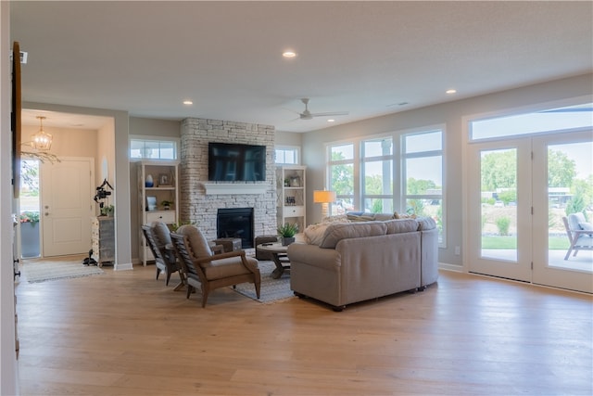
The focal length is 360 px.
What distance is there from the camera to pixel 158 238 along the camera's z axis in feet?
16.4

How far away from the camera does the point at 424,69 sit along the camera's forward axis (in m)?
4.39

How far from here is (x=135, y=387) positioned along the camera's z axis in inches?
99.4

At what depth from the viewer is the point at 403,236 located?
15.1 ft

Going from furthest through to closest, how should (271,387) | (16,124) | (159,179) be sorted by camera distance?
(159,179), (271,387), (16,124)

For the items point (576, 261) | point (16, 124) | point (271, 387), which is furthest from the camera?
point (576, 261)

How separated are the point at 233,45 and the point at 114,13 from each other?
1071 millimetres

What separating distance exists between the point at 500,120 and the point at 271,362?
16.1 ft

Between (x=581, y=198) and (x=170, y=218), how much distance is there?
6.65 meters

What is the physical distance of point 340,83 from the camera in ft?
16.1

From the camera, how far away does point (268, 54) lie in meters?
3.82

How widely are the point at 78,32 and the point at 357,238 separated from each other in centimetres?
339

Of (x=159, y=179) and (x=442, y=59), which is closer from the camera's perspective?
(x=442, y=59)

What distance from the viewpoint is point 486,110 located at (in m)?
5.64

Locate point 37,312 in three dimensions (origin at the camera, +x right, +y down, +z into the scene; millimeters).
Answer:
(-2925, 1287, 4121)

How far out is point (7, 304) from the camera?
1735 mm

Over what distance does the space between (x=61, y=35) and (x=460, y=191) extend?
5.70m

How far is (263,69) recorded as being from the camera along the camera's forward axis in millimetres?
4305

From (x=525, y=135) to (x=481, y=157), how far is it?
692mm

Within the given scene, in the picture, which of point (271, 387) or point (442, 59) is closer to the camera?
point (271, 387)

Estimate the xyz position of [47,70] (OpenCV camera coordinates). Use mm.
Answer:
(-2916, -1488, 4277)

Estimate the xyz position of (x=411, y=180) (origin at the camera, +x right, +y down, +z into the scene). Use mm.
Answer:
(2162, -330, 6840)

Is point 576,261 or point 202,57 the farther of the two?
point 576,261
